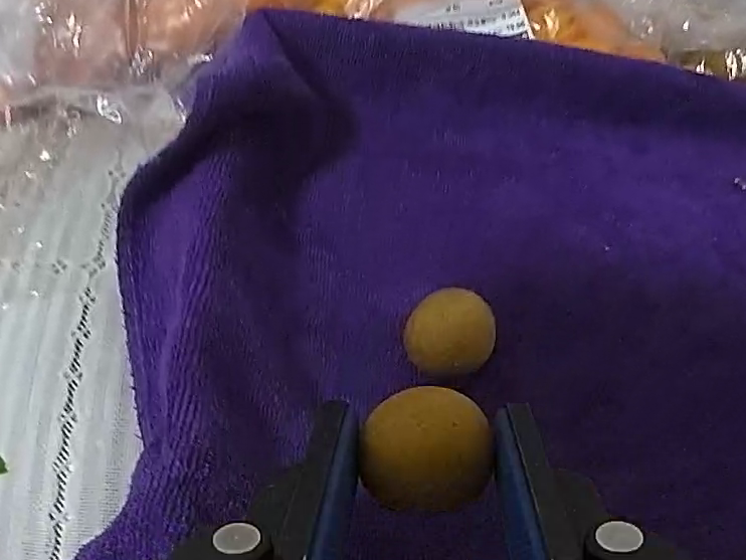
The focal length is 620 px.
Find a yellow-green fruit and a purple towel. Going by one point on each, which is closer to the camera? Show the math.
Yellow-green fruit: at (425, 456), depth: about 10.9 cm
Purple towel: at (672, 239), depth: about 22.6 cm
Depths: 10.9 < 22.6
Closer to the camera: yellow-green fruit
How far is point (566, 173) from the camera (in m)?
0.24
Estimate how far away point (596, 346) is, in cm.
18.7
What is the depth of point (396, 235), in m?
0.20
